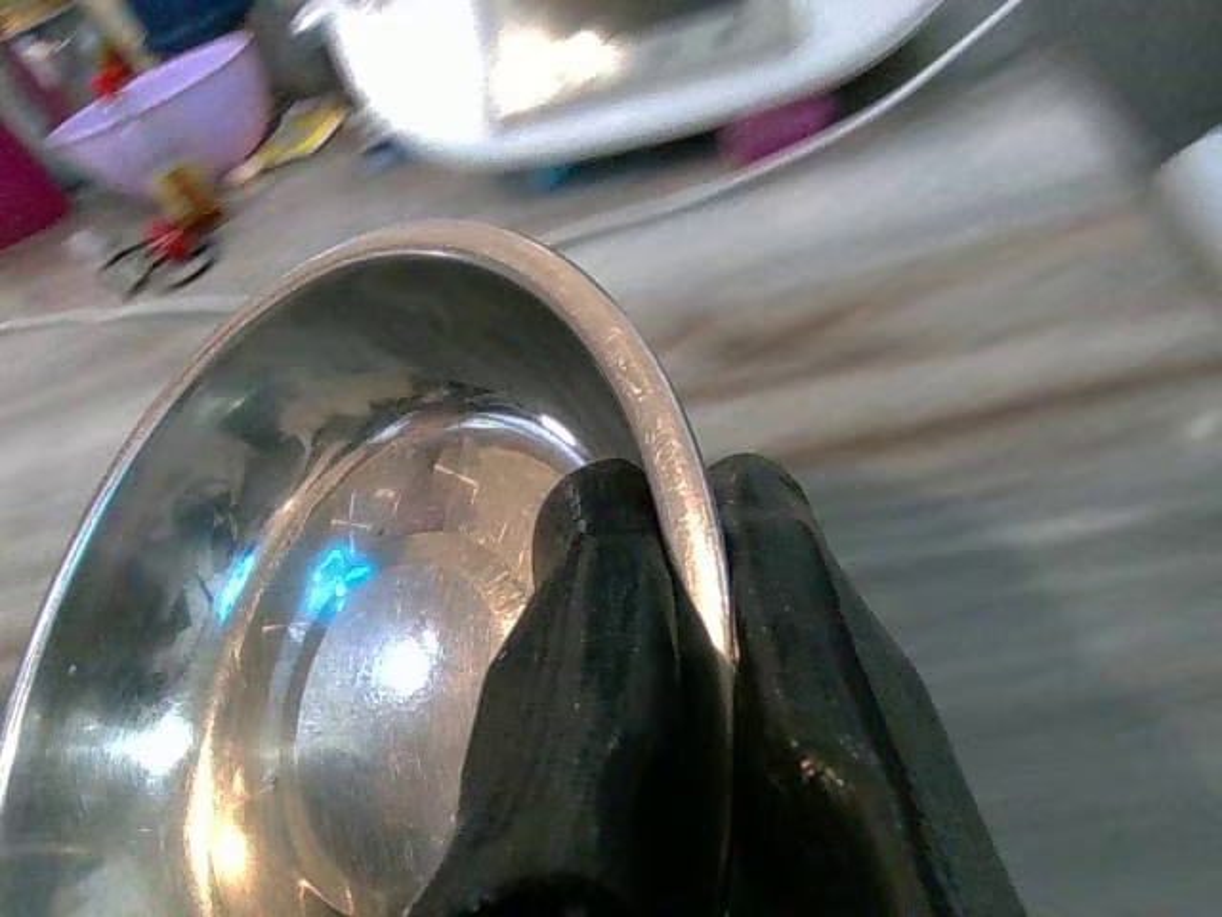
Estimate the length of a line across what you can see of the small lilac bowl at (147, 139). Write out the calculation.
Actual span ≈ 12.0 cm
Opposite edges: (81, 171), (266, 84)
Span in the image = √((266 - 81)² + (171 - 84)²) = 204 px
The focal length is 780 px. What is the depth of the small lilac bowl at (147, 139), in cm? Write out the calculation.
Distance = focal length · actual span / span in the image = 780 · 12.0 / 204 = 45.9 cm
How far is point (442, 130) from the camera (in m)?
0.294
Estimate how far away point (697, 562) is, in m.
0.072
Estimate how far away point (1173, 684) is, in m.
0.107
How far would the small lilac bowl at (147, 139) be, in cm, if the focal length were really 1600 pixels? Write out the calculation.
Distance = focal length · actual span / span in the image = 1600 · 12.0 / 204 = 94.1 cm
